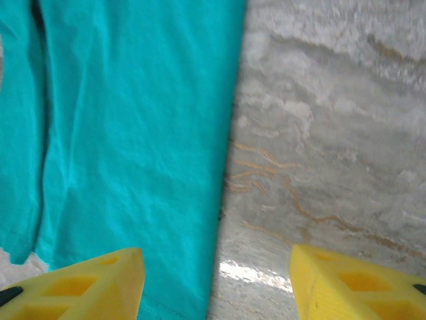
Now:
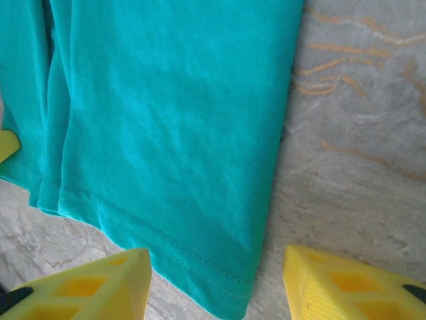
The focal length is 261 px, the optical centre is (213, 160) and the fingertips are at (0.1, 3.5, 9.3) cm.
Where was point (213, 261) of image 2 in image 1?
[175, 308]
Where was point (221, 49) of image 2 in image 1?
[179, 159]
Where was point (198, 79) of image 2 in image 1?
[164, 175]
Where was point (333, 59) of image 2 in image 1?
[247, 170]
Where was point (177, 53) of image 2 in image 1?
[150, 156]
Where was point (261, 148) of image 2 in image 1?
[204, 225]
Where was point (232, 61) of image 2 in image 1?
[186, 168]
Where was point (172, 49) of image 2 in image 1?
[147, 153]
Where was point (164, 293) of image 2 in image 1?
out of view
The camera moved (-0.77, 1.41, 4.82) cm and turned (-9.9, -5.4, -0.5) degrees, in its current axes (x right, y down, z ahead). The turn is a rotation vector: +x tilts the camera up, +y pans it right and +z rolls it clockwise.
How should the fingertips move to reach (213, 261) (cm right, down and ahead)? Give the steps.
Match in image 1: (175, 308)
Lens distortion: small, but the point shifts too little to triangulate reliably
Depth by eye ≈ 11.3 cm
Right of the camera = (x - centre x) · depth / focal length = (213 - 213) · 11.3 / 261 = 0.0 cm
Down from the camera = (y - centre y) · depth / focal length = (261 - 160) · 11.3 / 261 = 4.4 cm
From the fingertips = (right, down, depth) - fingertips = (0.0, 4.4, 11.3) - (0.1, 3.5, 9.3) = (-0.1, 0.9, 2.0) cm
If I closed now, would that point be between the fingertips? maybe
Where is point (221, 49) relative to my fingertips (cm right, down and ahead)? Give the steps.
Match in image 1: (179, 159)
Lens distortion: small
Without the rotation = (179, 159) rotated by (9.9, 5.4, 0.5) degrees = (204, 113)
Parallax in y = 113 - 49 = 64 px
Pixels from centre = 113 - 160 = -47 px
Depth = (focal length · move down - pixels from centre · move ahead) / parallax = (261 · 1.41 - (-47) · 4.82) / 64 = (368.01 - (-226.54)) / 64 = 594.55 / 64 = 9.3 cm
Right of the camera = (x - centre x) · depth / focal length = (221 - 213) · 9.3 / 261 = 0.3 cm
Down from the camera = (y - centre y) · depth / focal length = (49 - 160) · 9.3 / 261 = -4.0 cm
From the fingertips = (right, down, depth) - fingertips = (0.3, -4.0, 9.3) - (0.1, 3.5, 9.3) = (0.2, -7.5, 0.0) cm
If I closed now, would that point be between the fingertips? no
